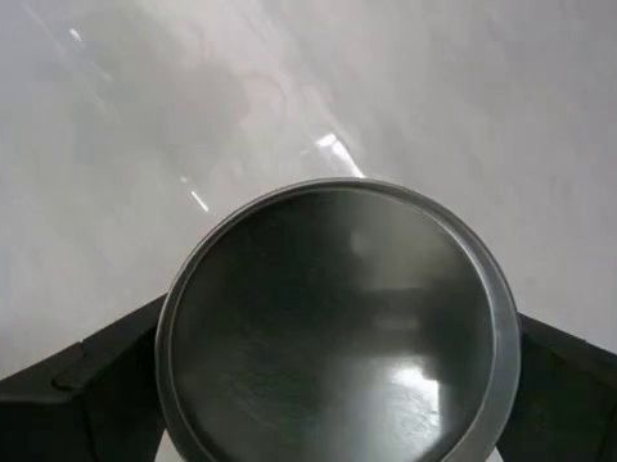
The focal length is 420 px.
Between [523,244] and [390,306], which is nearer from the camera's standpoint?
[390,306]

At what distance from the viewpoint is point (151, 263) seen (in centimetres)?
20.9

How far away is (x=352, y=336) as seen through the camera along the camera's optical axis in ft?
0.267

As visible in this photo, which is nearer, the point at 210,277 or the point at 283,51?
the point at 210,277

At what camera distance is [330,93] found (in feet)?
0.670

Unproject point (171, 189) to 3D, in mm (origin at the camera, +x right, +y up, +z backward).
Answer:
(-70, 21, -208)

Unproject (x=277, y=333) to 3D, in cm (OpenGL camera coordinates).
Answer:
(-0.6, -2.0, -8.1)

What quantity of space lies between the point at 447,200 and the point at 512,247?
3.8 cm

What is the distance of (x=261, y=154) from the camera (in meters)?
0.206

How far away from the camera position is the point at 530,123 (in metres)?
0.202

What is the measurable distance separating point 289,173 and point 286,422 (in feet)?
0.468

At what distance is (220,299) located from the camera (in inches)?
3.20

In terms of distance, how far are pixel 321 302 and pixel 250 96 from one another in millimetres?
151

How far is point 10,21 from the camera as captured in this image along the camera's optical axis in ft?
0.694

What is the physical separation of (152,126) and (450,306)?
18.1cm

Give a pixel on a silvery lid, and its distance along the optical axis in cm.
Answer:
[337, 320], 8.2 cm

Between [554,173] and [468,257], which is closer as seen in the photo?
[468,257]

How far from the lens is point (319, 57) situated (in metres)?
0.205
